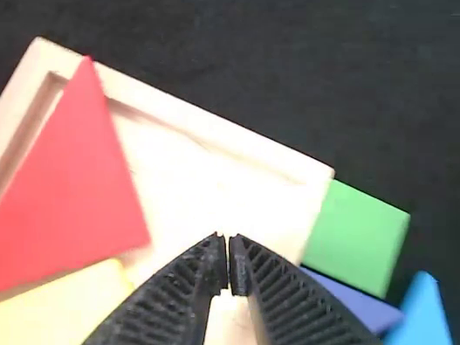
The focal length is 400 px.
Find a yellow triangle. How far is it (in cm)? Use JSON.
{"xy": [36, 328], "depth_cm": 13.0}
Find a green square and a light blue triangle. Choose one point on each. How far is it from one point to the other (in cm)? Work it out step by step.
Green square: pixel (358, 232), depth ≈ 15.4 cm
Light blue triangle: pixel (420, 338), depth ≈ 15.3 cm
Difference in the image plane ≈ 4.6 cm
Depth difference = 15.4 - 15.3 = 0.1 cm
Distance = √(difference in the image plane² + depth difference²) = √(4.6² + 0.1²) = 4.6 cm
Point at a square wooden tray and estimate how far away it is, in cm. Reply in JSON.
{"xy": [209, 175], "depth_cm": 15.3}
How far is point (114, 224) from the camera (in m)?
0.14
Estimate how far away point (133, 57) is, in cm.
15.6
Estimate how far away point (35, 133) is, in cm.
14.6
